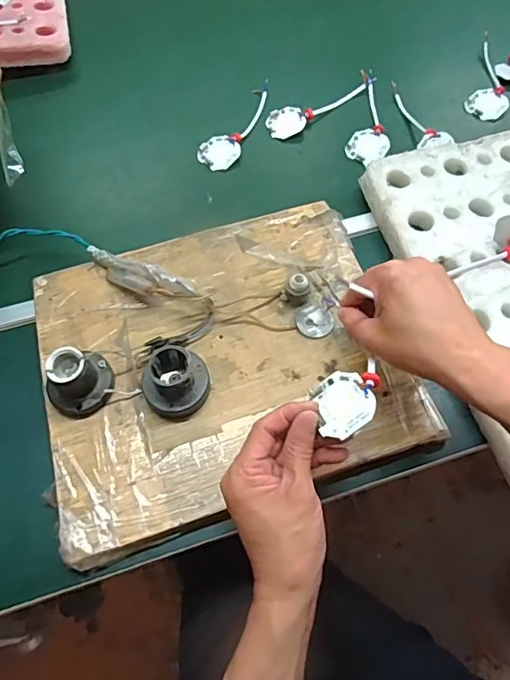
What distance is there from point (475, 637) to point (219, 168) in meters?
1.020

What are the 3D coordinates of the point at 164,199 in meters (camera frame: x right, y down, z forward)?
(-0.108, -0.168, 0.609)

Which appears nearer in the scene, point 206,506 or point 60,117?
point 206,506

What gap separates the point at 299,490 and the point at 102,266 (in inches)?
11.88

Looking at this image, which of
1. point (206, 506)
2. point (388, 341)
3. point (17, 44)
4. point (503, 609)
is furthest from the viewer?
point (503, 609)

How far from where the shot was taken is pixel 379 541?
1.140m

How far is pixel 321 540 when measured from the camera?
14.85 inches

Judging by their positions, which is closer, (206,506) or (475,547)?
(206,506)

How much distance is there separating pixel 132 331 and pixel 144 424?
0.310 feet

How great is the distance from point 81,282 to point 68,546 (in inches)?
9.66

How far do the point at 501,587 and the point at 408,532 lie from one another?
200mm

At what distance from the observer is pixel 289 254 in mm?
542

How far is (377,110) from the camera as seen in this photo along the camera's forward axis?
26.52 inches

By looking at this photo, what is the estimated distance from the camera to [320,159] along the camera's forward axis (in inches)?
25.21

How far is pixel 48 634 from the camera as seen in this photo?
1.048 m

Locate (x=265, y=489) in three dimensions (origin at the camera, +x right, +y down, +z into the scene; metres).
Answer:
(0.007, 0.104, 0.379)

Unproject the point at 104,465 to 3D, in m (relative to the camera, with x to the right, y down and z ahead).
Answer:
(-0.128, 0.105, 0.455)

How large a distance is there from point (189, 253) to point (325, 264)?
0.470ft

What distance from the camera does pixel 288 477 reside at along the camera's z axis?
1.269 feet

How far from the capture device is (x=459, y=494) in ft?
3.809

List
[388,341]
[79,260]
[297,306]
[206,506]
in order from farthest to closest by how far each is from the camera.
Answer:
[79,260]
[297,306]
[206,506]
[388,341]

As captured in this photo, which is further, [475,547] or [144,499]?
[475,547]

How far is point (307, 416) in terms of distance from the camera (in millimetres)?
394
